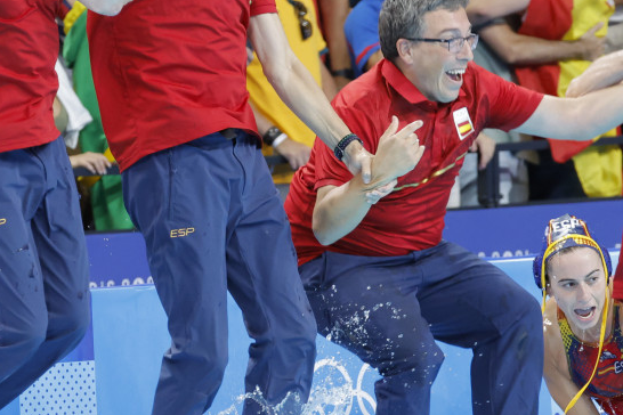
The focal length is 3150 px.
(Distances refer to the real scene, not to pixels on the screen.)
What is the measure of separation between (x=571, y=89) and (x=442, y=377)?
8.44 feet

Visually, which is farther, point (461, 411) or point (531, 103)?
point (461, 411)

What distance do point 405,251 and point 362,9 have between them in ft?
18.2

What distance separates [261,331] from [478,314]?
3.86ft

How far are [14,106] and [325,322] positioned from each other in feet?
5.88

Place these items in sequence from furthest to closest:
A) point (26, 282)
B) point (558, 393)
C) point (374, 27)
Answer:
point (374, 27) → point (558, 393) → point (26, 282)

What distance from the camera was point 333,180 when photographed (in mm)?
11945

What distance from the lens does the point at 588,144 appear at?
1858 centimetres

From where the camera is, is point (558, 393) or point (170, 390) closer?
point (170, 390)

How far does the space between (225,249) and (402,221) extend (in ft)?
3.82

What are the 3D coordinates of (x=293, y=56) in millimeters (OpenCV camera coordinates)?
(-65, -559, 11666)

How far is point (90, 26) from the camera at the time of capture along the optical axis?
1140cm

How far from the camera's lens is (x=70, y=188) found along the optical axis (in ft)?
37.6

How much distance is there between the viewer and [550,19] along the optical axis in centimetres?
1818

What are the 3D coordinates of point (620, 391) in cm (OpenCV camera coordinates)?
(136, 81, 1382)

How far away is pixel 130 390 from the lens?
1395 cm

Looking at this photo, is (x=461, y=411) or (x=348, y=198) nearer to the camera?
(x=348, y=198)

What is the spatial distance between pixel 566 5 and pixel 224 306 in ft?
24.6

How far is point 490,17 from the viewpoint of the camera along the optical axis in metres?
18.0

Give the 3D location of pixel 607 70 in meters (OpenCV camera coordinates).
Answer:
(1.16, -0.54, 12.31)

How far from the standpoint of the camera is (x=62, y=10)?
11.7 m

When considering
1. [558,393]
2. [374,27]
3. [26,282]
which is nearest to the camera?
[26,282]

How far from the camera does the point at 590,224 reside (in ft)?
58.7
